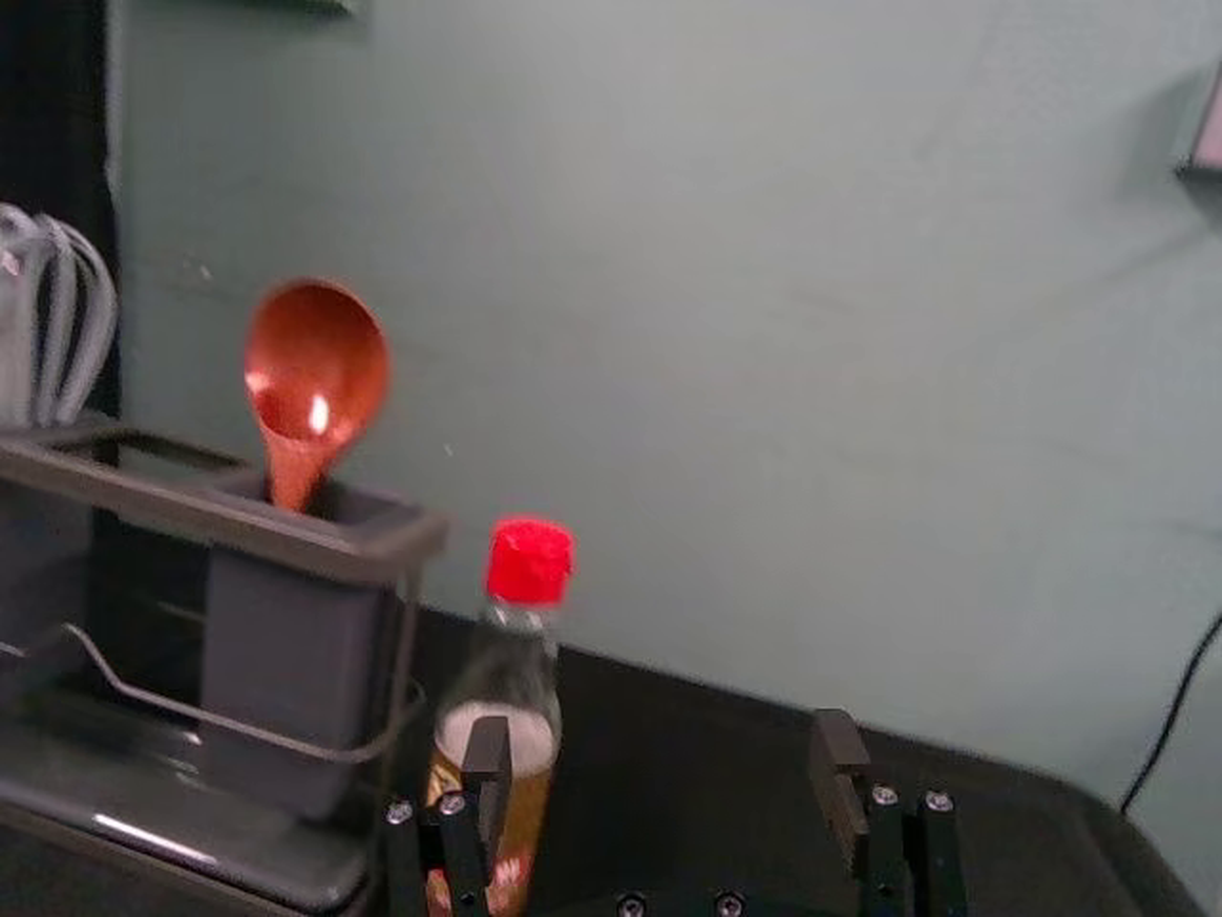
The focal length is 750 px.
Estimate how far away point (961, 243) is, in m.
0.731
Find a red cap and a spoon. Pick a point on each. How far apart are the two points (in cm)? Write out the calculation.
Red cap: pixel (531, 549), depth ≈ 25.5 cm
Spoon: pixel (316, 344), depth ≈ 30.0 cm
Gap across the image ≈ 11.9 cm
Depth gap = 30.0 - 25.5 = 4.5 cm
Straight-line distance = √(gap across the image² + depth gap²) = √(11.9² + 4.5²) = 12.7 cm
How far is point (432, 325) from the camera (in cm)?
83.9
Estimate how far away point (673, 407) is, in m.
0.814
